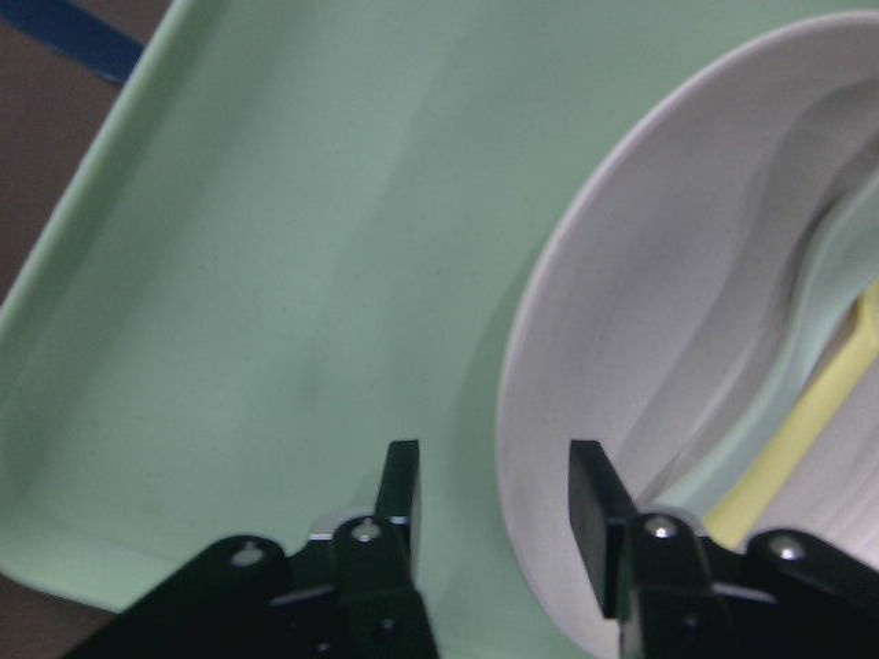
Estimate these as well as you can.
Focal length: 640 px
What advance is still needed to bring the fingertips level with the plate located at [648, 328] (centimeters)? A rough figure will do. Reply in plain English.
In the gripper's forward direction, the gap from the tips to the plate located at [648, 328] measures 3 cm.
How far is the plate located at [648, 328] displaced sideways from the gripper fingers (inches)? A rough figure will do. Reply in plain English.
With respect to the gripper tips, the lateral displacement of the plate located at [648, 328] is 2 in to the right.
